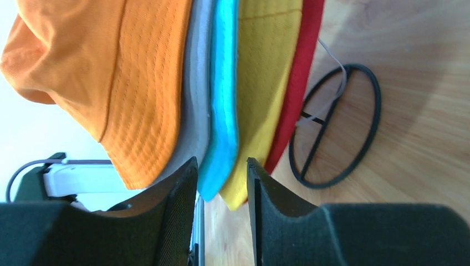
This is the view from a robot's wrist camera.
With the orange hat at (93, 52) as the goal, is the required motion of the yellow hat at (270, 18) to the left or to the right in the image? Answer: Left.
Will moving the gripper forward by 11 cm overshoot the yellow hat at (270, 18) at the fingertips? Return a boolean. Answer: True
